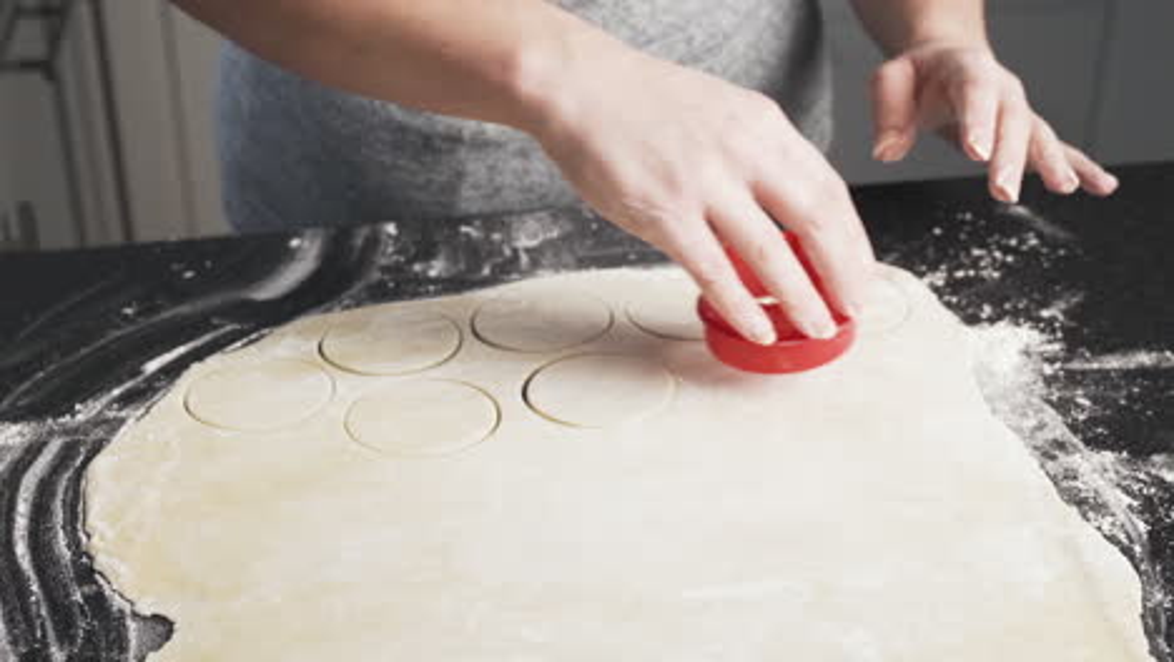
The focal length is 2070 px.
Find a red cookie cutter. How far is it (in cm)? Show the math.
Position in the image: (786, 332)
Edge pixels: (698, 314), (851, 344)
Size in the image = sqrt((851 - 698)**2 + (344 - 314)**2) = 156 px
Real size ~ 8.0 cm
Depth = focal length * real size / size in the image = 2070 * 8.0 / 156 = 106.2 cm
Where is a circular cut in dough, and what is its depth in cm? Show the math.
Position in the image: (422, 417)
Edge pixels: (347, 422), (500, 415)
Size in the image = sqrt((500 - 347)**2 + (422 - 415)**2) = 153 px
Real size ~ 7.8 cm
Depth = focal length * real size / size in the image = 2070 * 7.8 / 153 = 105.5 cm
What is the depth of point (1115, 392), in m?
1.058
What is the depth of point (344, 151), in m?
1.276
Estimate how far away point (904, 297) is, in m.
1.152
